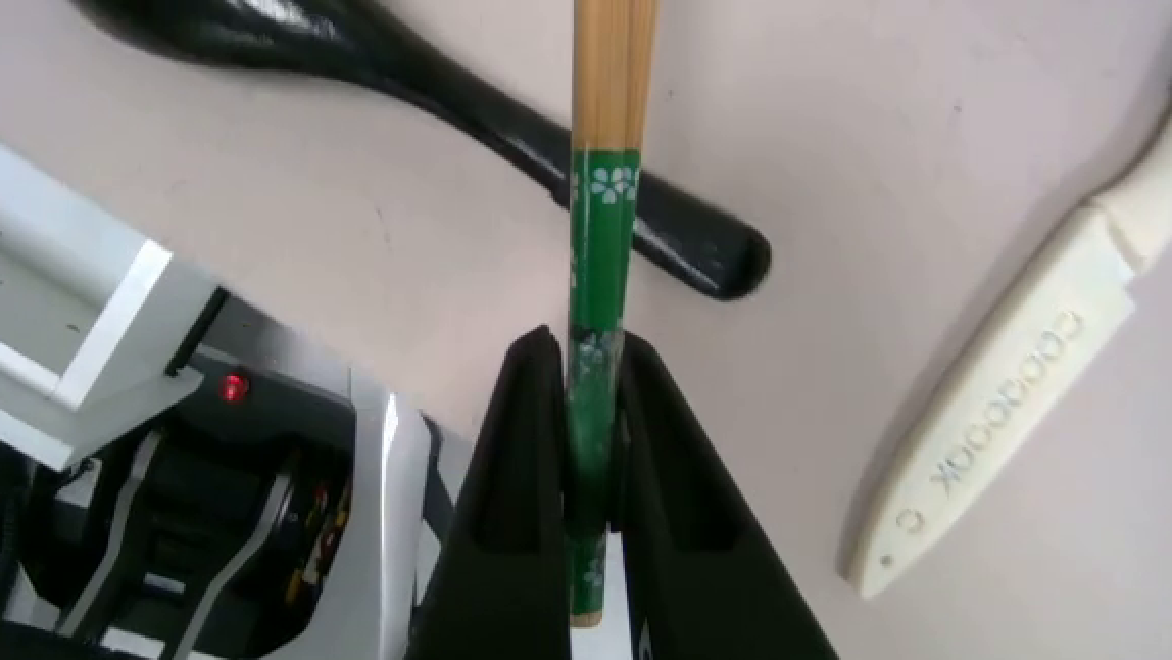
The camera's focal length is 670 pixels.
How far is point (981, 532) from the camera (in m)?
0.17
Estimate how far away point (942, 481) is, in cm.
15.5
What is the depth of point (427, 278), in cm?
15.3
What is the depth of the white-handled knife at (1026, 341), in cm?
14.9
